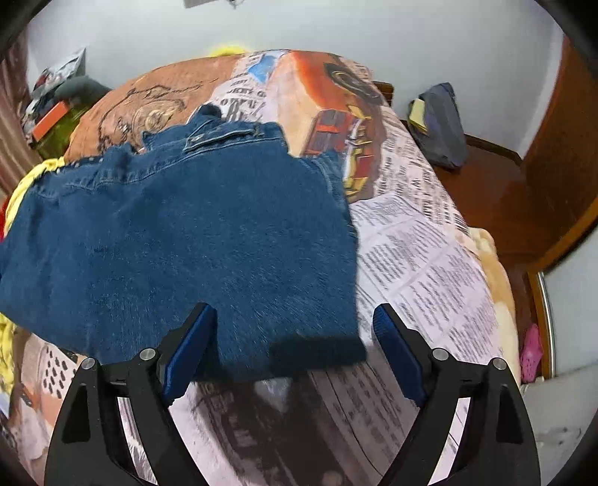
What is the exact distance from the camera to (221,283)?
0.418 feet

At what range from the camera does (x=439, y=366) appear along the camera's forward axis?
0.195 feet

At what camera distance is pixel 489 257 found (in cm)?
17.3

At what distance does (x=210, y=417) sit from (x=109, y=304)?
0.325ft

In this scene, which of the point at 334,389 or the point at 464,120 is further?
the point at 464,120

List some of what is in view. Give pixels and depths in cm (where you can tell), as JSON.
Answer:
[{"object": "folded denim garment", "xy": [194, 239], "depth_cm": 14.6}, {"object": "bed cover", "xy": [410, 261], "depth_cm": 16.4}, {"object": "beige blanket", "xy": [493, 269]}, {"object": "pale wall", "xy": [374, 30]}, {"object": "dark bag", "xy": [440, 127], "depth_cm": 89.0}]

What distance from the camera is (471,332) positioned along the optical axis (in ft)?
0.41

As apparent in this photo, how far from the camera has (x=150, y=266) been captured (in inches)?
5.23

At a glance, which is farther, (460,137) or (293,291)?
(460,137)

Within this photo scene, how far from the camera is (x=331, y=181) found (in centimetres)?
17.1

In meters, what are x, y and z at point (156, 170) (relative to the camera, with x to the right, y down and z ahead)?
(-0.129, -0.074, 0.184)

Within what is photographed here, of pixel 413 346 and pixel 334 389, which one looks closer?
pixel 413 346

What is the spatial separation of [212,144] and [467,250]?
0.867 feet

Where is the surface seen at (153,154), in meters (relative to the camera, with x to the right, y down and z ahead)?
(-0.144, -0.097, 0.195)

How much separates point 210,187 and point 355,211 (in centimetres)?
12.7

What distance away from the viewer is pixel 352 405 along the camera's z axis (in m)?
0.11

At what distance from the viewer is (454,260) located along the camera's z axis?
16.3 centimetres

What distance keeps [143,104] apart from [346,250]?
537mm
